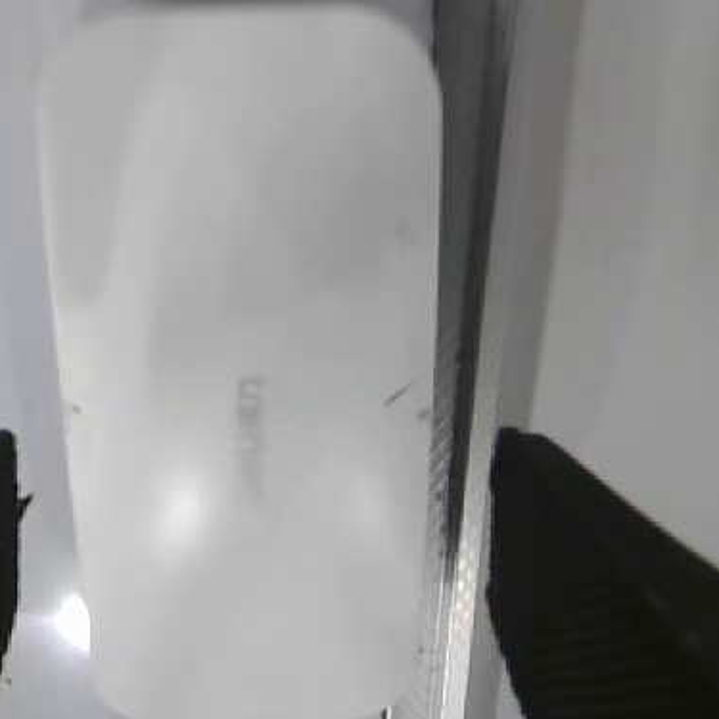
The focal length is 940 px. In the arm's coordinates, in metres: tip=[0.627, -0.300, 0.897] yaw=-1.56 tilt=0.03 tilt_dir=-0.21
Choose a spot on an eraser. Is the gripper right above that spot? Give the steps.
Eraser: at (240, 357)
Going straight down, the gripper lands at: (247, 389)
Gap right in the image ≈ -0.001 m
Gap up in the image ≈ 0.006 m
Image right, in the arm's axes = (cos(yaw), sin(yaw)) = (cos(-1.56), sin(-1.56)) = (0.011, -1.000)
Image up, in the arm's axes = (-sin(yaw), cos(yaw)) = (1.000, 0.011)
Move = gap right × image right + gap up × image up = -0.001 × (0.011, -1.000) + 0.006 × (1.000, 0.011) = (0.006, 0.001) m
Target = tip + move = (0.627, -0.300) + (0.006, 0.001) = (0.633, -0.299) m
Distance to move = √(0.006² + 0.001²) = 0.006 m
Lined up (within 0.02 m)? 0.006 < 0.02, so yes
